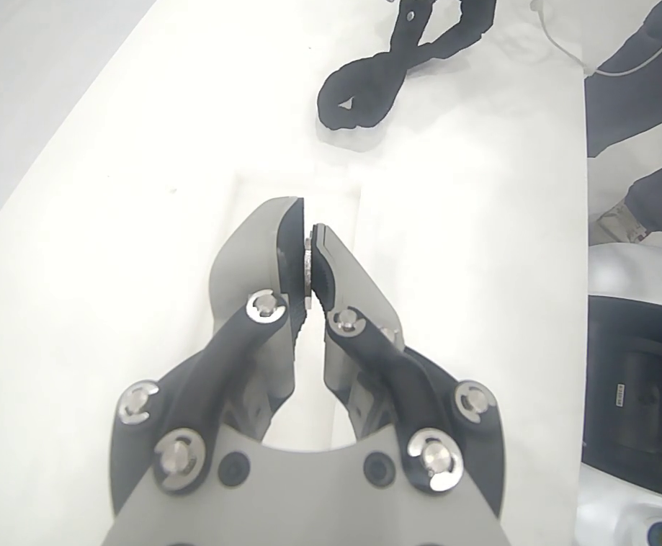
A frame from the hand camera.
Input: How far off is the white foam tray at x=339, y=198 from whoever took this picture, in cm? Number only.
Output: 35.3
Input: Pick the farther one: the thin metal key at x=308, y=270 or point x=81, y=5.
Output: point x=81, y=5
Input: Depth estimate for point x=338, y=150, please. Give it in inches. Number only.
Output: 14.6
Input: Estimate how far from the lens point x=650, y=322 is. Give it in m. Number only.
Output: 0.650
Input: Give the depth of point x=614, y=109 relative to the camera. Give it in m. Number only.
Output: 0.763
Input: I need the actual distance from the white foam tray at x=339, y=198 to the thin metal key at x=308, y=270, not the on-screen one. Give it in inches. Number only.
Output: 9.8
